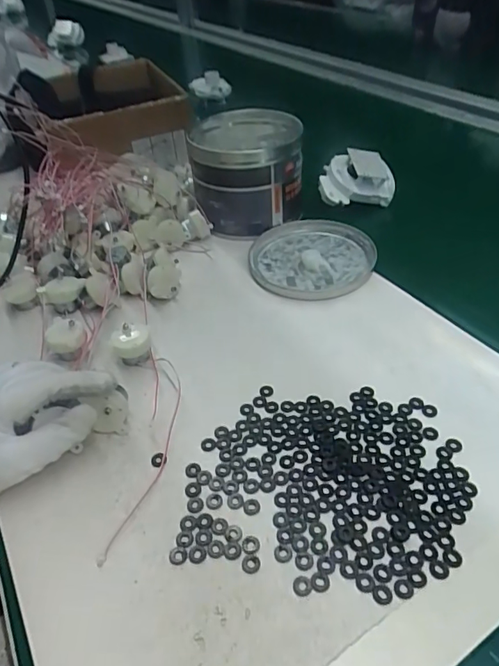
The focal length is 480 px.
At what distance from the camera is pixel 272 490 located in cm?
31.8

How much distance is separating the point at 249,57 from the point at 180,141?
78.9 cm

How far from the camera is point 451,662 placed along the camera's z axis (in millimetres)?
242

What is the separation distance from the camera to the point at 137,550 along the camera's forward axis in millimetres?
292

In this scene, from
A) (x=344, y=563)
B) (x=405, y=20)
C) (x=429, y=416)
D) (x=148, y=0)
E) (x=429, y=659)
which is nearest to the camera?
(x=429, y=659)

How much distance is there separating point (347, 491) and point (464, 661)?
104mm

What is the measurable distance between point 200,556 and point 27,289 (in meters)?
0.304

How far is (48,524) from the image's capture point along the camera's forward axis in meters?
0.308

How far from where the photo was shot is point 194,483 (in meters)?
0.324

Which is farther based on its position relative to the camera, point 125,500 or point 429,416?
point 429,416

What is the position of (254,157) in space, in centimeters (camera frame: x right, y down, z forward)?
(0.5, -17.4, 47.9)

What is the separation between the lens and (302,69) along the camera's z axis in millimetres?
1084

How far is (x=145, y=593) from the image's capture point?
27.3 centimetres

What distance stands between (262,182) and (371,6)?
1.583m

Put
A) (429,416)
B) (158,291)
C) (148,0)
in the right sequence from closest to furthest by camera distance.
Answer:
1. (429,416)
2. (158,291)
3. (148,0)

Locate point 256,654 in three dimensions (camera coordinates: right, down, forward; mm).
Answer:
(3, 166, 250)

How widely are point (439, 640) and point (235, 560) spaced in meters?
0.115

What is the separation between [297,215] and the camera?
1.818 ft

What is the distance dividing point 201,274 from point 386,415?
24.4 cm

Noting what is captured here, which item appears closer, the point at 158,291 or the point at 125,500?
the point at 125,500

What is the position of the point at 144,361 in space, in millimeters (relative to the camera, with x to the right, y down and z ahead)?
(-89, 24, 409)

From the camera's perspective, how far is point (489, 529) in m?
0.291

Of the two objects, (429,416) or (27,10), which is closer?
(429,416)
